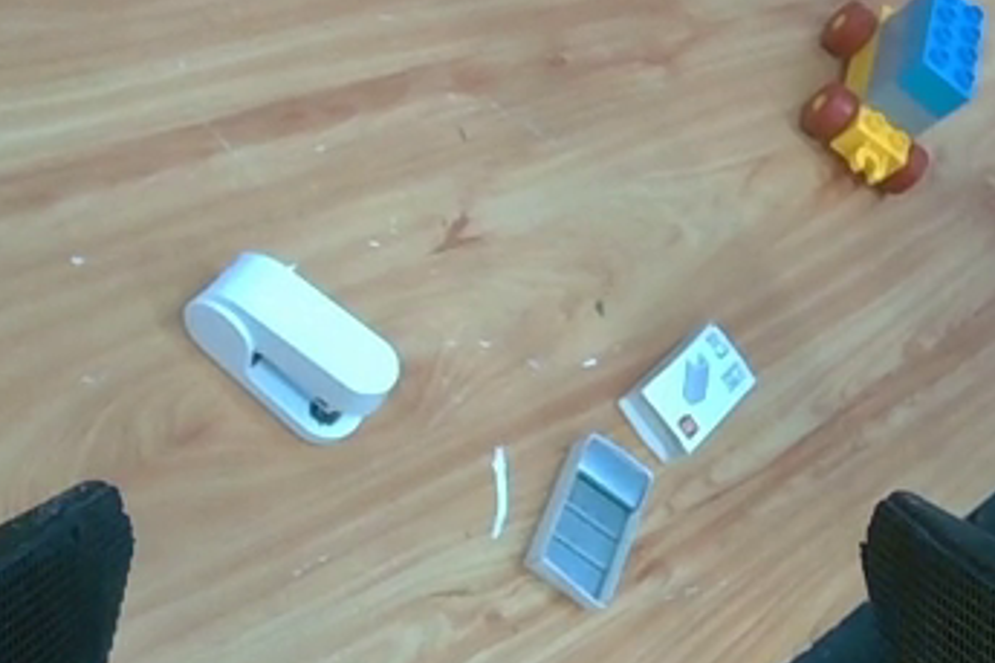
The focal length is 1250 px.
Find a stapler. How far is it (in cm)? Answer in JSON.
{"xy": [273, 331], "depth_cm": 38.0}
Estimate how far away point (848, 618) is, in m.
0.509
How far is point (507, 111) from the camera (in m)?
0.514
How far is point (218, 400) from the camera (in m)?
0.399
